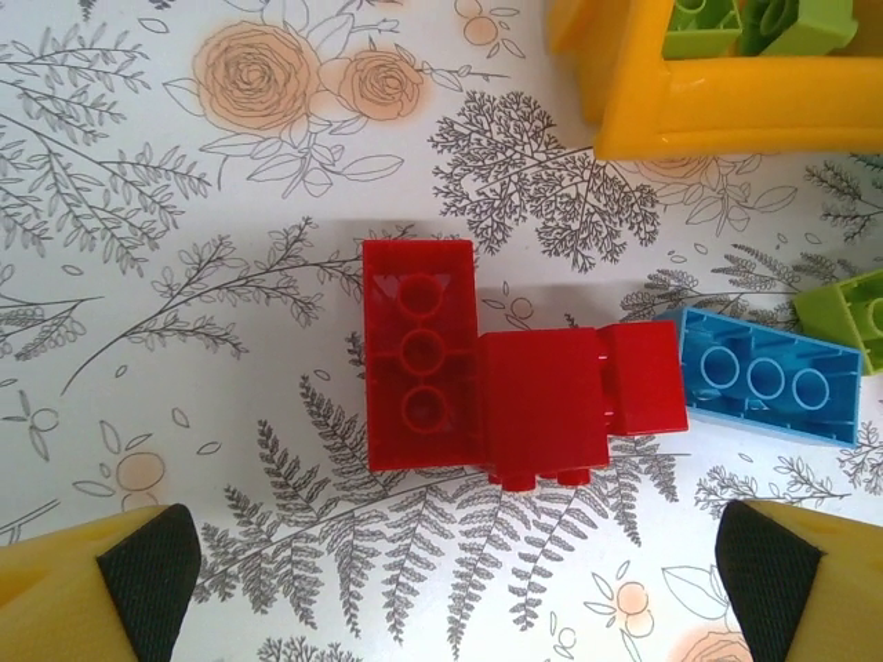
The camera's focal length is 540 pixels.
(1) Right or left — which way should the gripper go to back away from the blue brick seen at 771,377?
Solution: Left.
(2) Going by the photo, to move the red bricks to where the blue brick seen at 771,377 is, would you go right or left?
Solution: Right.
